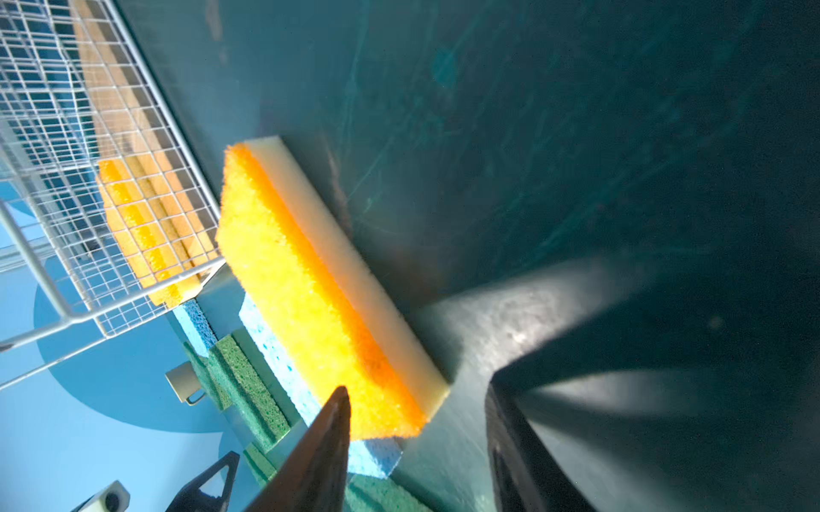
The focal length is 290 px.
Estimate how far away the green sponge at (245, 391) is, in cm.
29.0
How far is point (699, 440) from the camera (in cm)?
6.1
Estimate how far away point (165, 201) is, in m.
0.214
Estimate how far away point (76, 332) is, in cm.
64.9
